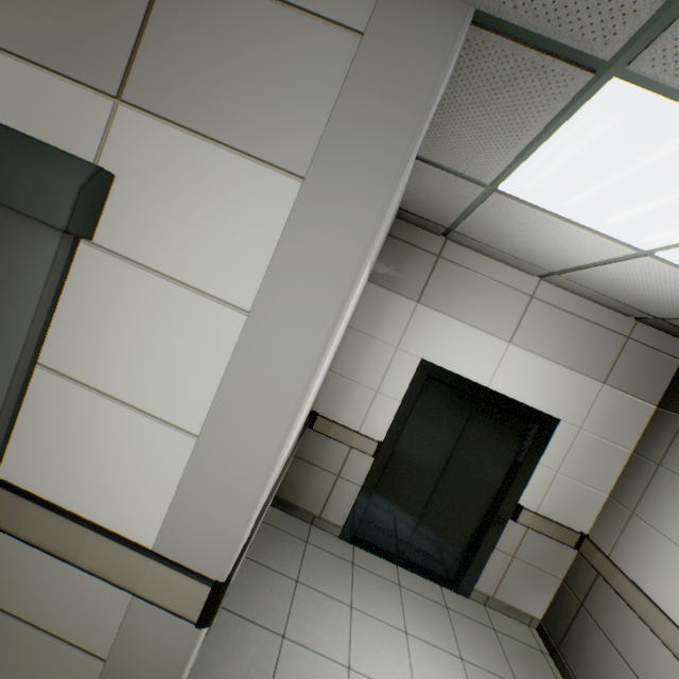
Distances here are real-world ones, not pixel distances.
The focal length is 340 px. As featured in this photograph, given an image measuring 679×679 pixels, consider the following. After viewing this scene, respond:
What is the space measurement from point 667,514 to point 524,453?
110cm

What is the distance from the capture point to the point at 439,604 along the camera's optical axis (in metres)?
3.32

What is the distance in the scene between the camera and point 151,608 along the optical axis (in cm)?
129

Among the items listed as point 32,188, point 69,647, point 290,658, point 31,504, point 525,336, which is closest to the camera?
point 32,188

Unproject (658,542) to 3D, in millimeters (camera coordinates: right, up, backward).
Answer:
(2647, -1687, -2818)

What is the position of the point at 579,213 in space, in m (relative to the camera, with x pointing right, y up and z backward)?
(1.37, 0.72, -1.93)

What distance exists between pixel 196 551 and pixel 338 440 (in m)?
2.35

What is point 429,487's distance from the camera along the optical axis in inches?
144

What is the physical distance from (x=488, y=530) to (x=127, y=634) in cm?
334

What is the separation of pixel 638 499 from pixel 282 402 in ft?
12.3

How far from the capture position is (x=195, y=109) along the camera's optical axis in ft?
3.85

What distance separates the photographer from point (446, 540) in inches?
146

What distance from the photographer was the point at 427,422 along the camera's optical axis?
362 cm

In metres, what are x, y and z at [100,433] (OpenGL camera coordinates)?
(-0.90, -0.35, -1.28)

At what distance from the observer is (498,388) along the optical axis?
344cm

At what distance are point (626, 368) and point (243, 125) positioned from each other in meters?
3.96

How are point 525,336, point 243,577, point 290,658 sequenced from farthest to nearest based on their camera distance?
point 525,336 > point 243,577 > point 290,658

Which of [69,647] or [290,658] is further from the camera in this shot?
[290,658]

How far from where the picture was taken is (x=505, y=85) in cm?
130

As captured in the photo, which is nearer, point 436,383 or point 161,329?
point 161,329

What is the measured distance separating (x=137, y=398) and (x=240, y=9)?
1.40m

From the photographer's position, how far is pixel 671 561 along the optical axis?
268 centimetres

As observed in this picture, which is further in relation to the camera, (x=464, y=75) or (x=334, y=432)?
(x=334, y=432)
